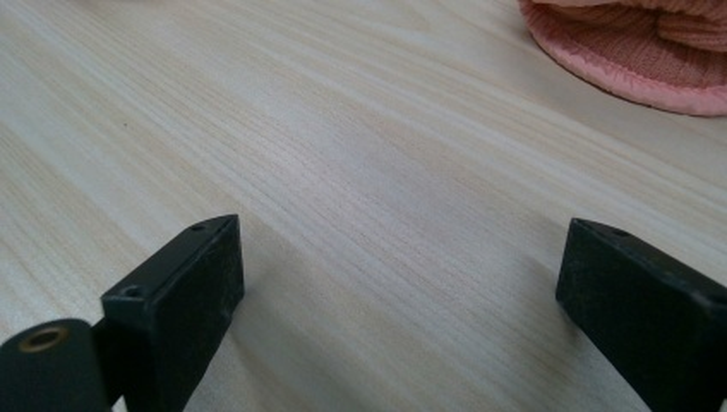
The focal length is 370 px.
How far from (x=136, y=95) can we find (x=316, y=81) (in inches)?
2.60

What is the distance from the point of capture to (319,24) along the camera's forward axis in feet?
0.50

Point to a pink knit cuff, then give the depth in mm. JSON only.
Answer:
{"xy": [635, 52], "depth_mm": 130}

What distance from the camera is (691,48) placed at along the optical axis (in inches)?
4.85

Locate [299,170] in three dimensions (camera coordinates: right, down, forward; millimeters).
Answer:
(-20, -11, 120)

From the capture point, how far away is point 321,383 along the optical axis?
0.09 m

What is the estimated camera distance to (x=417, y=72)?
141 millimetres

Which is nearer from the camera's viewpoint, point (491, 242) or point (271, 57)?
point (491, 242)

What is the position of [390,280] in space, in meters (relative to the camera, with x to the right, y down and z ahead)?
(0.007, 0.021, 0.103)

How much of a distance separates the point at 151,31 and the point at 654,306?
0.19 m

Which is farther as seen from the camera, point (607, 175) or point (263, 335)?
point (607, 175)

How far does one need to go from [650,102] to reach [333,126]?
0.11m

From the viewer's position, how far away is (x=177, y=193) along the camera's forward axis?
11.6 cm

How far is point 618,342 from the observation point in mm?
71

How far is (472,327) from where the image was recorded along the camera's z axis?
0.10m

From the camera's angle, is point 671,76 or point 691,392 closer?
point 691,392

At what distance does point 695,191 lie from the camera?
0.379 feet

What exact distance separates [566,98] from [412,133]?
59 mm
